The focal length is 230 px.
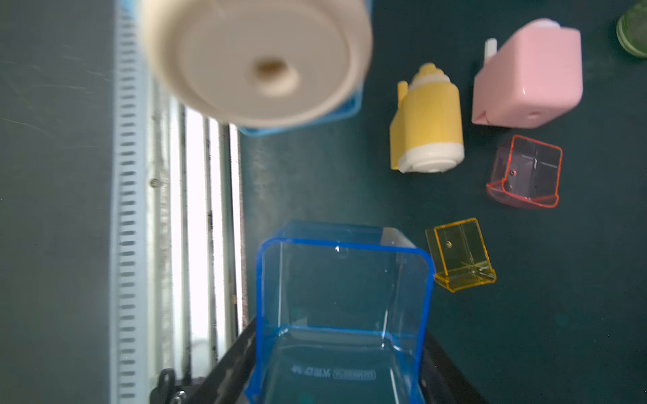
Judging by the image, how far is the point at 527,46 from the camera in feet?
0.643

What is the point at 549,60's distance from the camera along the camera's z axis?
195 mm

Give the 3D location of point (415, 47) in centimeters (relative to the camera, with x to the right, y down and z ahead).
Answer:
(10.5, -17.1, 28.0)

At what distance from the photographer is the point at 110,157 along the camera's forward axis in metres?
0.278

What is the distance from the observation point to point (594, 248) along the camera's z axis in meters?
0.250

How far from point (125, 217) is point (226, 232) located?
4.82 inches

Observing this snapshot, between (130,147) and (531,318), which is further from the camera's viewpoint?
(130,147)

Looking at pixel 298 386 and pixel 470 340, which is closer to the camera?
pixel 298 386

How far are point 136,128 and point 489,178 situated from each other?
0.427 m

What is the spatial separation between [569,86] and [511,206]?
4.52 inches

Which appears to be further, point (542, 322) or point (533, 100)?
point (542, 322)

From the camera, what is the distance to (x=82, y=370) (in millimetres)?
253

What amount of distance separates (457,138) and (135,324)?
37.7cm

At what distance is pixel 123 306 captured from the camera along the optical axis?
0.258 meters

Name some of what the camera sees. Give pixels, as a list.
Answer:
- blue tray (342, 297)

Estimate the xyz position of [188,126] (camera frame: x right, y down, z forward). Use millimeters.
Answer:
(-175, -82, 279)

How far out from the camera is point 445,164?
19.5 centimetres

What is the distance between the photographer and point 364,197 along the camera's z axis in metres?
0.263
